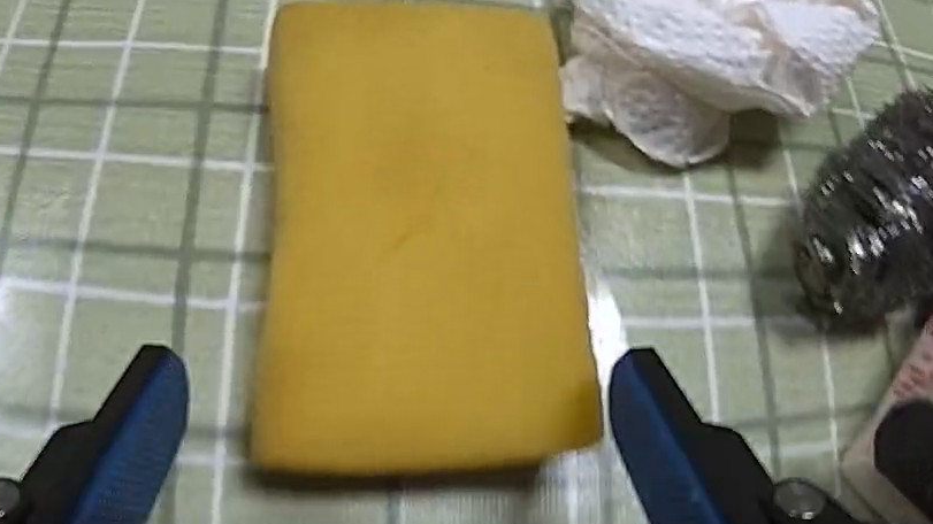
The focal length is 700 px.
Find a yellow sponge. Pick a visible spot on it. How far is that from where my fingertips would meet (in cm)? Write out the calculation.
Where the fingertips would meet: at (386, 359), depth: about 13.1 cm
Yellow sponge: at (423, 232), depth: about 13.0 cm
Ahead = object depth - fingertip depth = 13.0 - 13.1 = -0.1 cm
Right of the fingertips: about 0.7 cm
Down from the fingertips: about -2.4 cm
Straight-line distance = sqrt(ahead^2 + right^2 + down^2) = sqrt((-0.1)^2 + 0.7^2 + (-2.4)^2) = 2.5 cm
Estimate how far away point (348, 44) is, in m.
0.146
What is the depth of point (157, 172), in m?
0.156
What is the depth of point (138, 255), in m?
0.147
